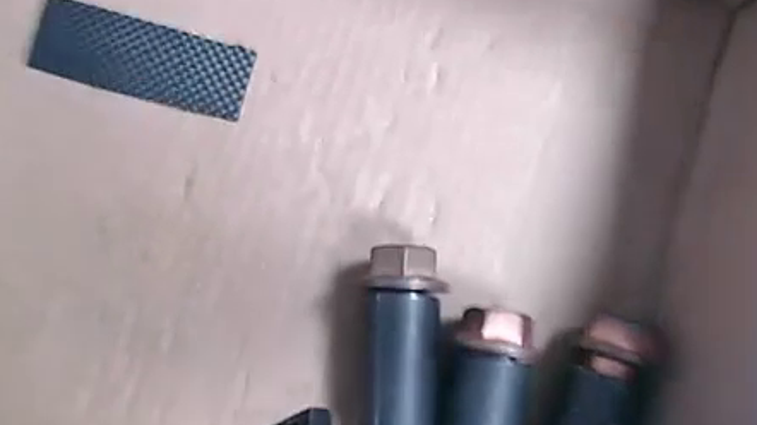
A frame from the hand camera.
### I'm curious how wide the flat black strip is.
1.7 centimeters

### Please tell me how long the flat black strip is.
4.9 centimeters

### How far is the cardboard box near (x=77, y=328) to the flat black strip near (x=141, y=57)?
6.3 centimeters

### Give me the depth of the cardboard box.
17.2 centimeters

